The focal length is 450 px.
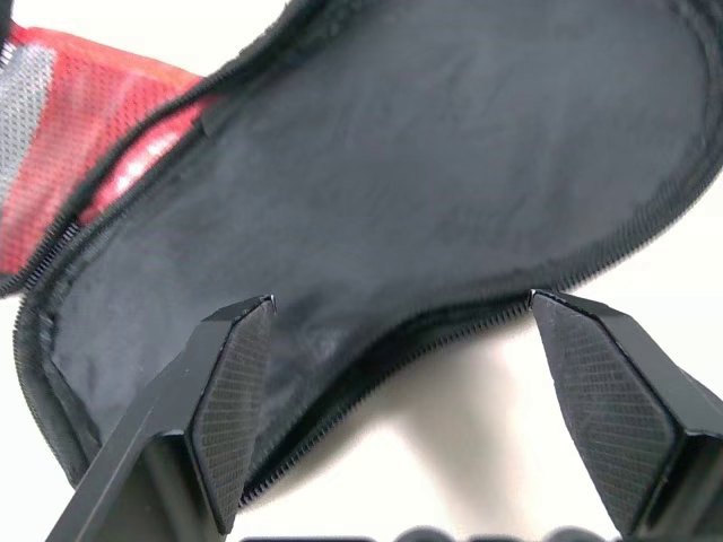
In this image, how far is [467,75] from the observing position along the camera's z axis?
6.97 inches

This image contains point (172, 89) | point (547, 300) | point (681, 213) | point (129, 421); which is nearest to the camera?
point (129, 421)

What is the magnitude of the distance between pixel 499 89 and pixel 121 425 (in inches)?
6.65

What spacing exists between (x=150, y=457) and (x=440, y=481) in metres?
0.106

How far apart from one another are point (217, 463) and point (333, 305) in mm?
89

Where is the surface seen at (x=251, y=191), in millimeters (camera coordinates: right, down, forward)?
(-43, -33, 183)

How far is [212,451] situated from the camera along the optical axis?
0.065 m

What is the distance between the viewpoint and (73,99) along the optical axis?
22.2 centimetres

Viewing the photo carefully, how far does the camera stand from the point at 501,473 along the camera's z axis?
0.135 metres

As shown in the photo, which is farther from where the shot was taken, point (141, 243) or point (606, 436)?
point (141, 243)

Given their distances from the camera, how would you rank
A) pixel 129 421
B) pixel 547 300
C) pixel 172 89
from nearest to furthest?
pixel 129 421, pixel 547 300, pixel 172 89

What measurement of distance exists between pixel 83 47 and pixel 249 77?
0.341 feet

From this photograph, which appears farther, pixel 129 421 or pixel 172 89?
pixel 172 89

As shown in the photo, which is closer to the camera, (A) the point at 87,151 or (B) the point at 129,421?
(B) the point at 129,421

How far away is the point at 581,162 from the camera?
155 mm

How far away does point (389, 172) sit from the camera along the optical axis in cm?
17.1

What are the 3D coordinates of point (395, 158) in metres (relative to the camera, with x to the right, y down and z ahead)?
(0.016, -0.044, 0.172)

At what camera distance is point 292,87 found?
0.194 m

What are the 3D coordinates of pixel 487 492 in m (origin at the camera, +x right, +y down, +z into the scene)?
(0.040, 0.067, 0.134)

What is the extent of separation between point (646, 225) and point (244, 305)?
0.425 feet

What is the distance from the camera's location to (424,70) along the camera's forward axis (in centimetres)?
18.2

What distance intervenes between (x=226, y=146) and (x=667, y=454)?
0.184 m

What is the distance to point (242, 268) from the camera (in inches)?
6.74
